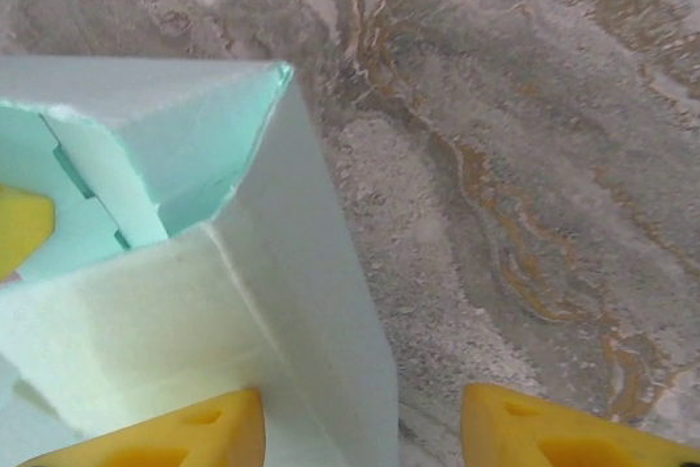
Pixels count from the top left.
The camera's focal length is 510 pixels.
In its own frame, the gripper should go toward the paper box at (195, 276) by 2.6 centimeters to the left and 3.0 centimeters up.
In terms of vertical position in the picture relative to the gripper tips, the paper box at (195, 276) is further up.
